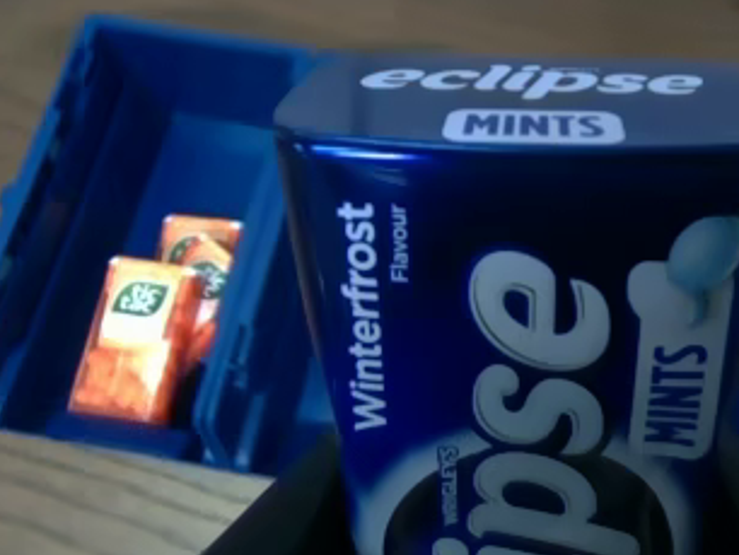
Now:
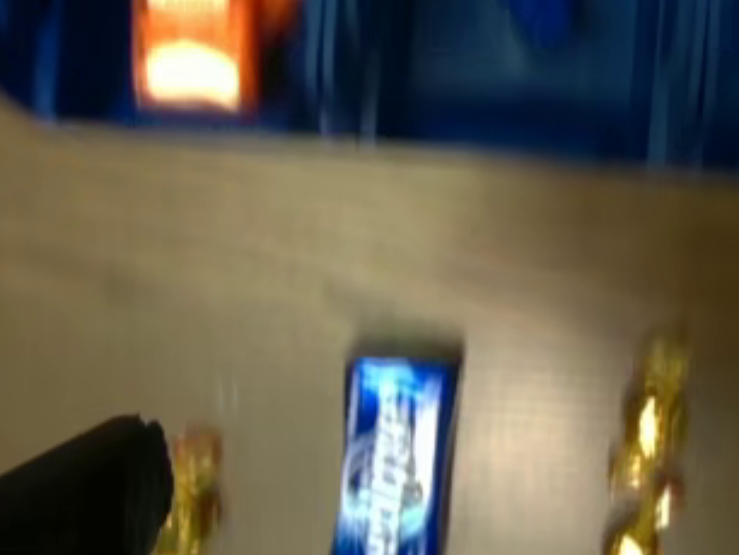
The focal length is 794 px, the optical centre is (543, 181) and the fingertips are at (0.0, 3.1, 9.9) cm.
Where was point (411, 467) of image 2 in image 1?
out of view
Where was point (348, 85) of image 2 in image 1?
[228, 425]
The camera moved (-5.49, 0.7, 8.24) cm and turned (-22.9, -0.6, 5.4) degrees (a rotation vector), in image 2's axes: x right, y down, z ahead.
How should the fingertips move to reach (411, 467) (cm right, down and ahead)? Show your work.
Same point in image 1: out of view, so can't triangulate
Depth by eye ≈ 26.4 cm
Right of the camera = (x − centre x) × depth ÷ focal length = (411 − 543) × 26.4 ÷ 794 = -4.4 cm
Down from the camera = (y − centre y) × depth ÷ focal length = (467 − 181) × 26.4 ÷ 794 = 9.5 cm
Offset = (right, down, depth) − fingertips = (-4.4, 9.5, 26.4) − (0.0, 3.1, 9.9) = (-4.4, 6.4, 16.5) cm
Between the fingers? no
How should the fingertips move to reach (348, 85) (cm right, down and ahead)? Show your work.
Same point in image 1: (228, 425)
Lens distortion: small
Corrected for the turn = (228, 425) rotated by (22.9, 0.6, -5.4) degrees = (260, 127)
Shift in x = 260 − 348 = -88 px
Pixels from centre = 260 − 543 = -283 px
Depth = (focal length × move right − pixels from centre × move ahead) ÷ shift = (794 × (-5.49) − (-283) × 8.24) ÷ (-88) = (-4359.06 − (-2331.92)) ÷ (-88) = -2027.14 ÷ (-88) = 23.0 cm
Right of the camera = (x − centre x) × depth ÷ focal length = (348 − 543) × 23.0 ÷ 794 = -5.6 cm
Down from the camera = (y − centre y) × depth ÷ focal length = (85 − 181) × 23.0 ÷ 794 = -2.8 cm
Offset = (right, down, depth) − fingertips = (-5.6, -2.8, 23.0) − (0.0, 3.1, 9.9) = (-5.6, -5.9, 13.1) cm
Between the fingers? no
